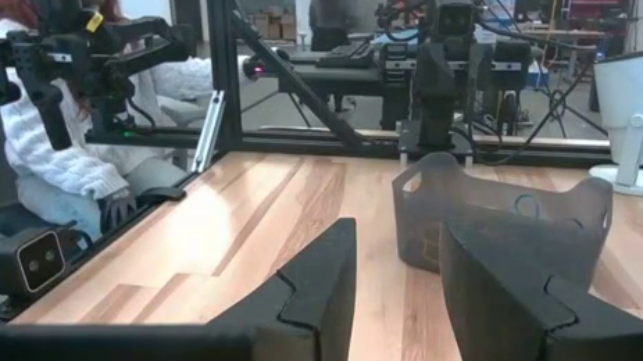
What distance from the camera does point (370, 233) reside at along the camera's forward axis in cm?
51.8

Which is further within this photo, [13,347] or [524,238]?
[524,238]

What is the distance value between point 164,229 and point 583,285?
1.432 feet

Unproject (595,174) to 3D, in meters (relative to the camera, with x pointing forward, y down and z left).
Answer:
(0.651, -0.009, -0.414)

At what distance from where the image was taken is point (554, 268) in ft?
1.214

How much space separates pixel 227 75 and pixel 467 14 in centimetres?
40.6

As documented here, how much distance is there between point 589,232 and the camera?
1.125 ft

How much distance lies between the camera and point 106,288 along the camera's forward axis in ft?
1.425

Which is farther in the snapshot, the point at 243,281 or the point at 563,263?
the point at 243,281

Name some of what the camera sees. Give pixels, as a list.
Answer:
- seated person (32,152)

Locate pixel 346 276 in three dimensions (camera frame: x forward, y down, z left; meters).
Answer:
(0.082, 0.017, -0.005)

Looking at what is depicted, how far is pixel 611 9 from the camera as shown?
3.423 m

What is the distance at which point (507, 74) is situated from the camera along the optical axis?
556 mm

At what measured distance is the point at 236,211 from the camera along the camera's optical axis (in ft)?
1.907

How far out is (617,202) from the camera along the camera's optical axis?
58.2 centimetres

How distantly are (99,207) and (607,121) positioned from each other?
0.704 meters

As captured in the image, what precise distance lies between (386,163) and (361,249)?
28.5 centimetres
